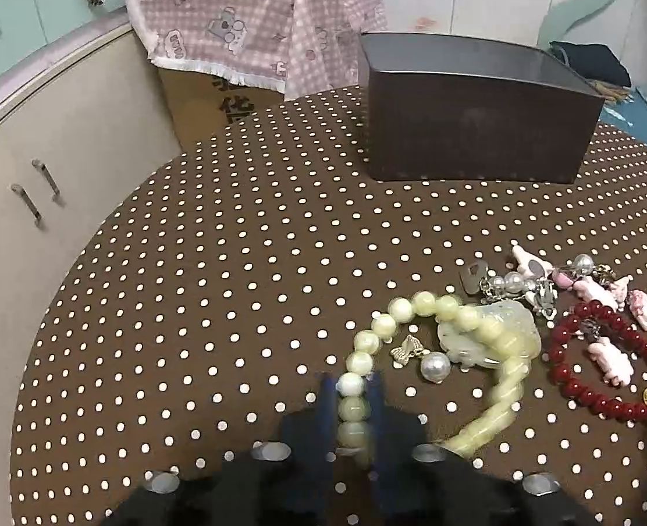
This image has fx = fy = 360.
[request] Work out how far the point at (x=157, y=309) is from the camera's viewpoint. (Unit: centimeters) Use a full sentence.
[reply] The distance between the lens and the point at (x=157, y=309) is 16.1 centimeters.
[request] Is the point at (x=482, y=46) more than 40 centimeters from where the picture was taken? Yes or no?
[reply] No
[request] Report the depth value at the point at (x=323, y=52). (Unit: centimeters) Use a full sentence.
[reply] The point at (x=323, y=52) has a depth from the camera of 72.8 centimeters.
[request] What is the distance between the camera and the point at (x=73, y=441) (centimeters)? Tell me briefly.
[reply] The point at (x=73, y=441) is at a depth of 11.8 centimeters.
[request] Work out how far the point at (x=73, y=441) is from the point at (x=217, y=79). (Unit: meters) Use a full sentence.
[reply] In the real scene, the point at (x=73, y=441) and the point at (x=217, y=79) are separated by 0.920 meters, point to point.
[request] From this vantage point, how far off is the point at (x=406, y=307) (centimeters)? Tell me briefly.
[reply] The depth of the point at (x=406, y=307) is 14.1 centimeters.
